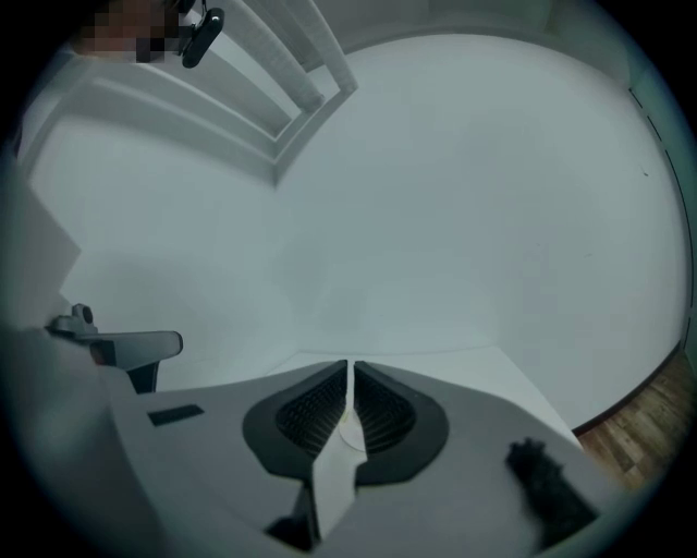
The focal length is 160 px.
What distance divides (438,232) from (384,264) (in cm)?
20.3

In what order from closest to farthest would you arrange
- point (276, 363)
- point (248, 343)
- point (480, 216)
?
1. point (480, 216)
2. point (248, 343)
3. point (276, 363)

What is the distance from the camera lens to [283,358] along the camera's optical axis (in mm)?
644

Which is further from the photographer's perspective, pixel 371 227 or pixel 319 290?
pixel 319 290

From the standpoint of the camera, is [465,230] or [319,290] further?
[319,290]

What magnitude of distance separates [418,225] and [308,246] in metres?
0.428

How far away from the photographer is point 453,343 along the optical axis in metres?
0.470

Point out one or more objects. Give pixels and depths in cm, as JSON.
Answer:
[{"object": "plate", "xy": [352, 431], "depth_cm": 24.9}]

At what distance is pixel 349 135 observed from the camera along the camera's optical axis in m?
0.577

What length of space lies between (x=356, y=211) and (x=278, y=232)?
392 mm

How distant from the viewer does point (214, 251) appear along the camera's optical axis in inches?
17.82

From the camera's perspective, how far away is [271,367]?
570mm

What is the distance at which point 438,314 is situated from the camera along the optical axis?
1.600 ft

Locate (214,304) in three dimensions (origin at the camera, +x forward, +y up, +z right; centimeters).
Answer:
(43.1, -8.4, -42.8)

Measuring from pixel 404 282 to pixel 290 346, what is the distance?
564 millimetres

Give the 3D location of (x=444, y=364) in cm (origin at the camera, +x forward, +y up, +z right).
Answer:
(41.6, -25.7, 28.3)

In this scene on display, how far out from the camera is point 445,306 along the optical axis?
0.478 meters

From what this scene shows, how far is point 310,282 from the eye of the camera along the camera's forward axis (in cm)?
66.4
